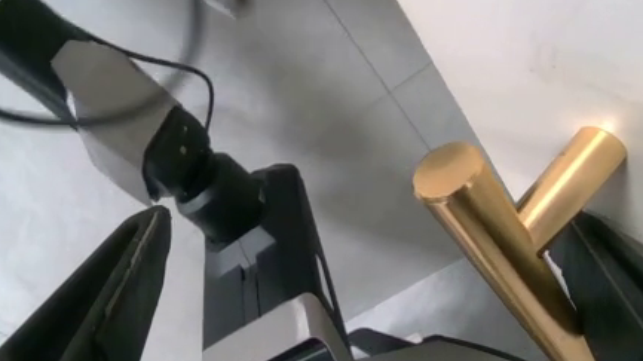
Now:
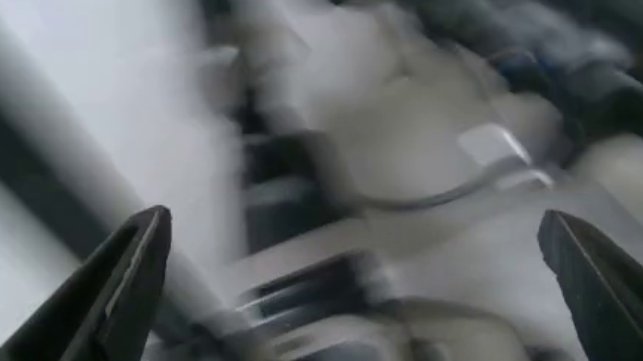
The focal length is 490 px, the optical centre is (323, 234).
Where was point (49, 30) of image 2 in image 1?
out of view
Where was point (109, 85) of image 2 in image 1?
[46, 189]
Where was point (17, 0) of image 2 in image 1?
out of view
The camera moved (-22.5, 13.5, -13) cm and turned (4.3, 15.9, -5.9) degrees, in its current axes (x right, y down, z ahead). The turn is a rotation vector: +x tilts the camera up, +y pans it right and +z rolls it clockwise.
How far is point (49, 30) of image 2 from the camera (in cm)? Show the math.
Match in image 1: out of view, so can't triangulate
Estimated depth: about 57.5 cm
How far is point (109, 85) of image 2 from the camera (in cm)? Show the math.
Match in image 1: (46, 189)
Lens distortion: small
Without the rotation = (46, 189) rotated by (-4.3, -15.9, 5.9) degrees = (-164, 177)
Parallax in x = -164 - 109 = -273 px
Pixels from centre = -164 - 323 = -487 px
Depth = (focal length * move right - pixels from centre * move ahead) / parallax = (490 * (-22.5) - (-487) * (-13)) / (-273) = (-11025 - 6331) / (-273) = -17356 / (-273) = 63.6 cm
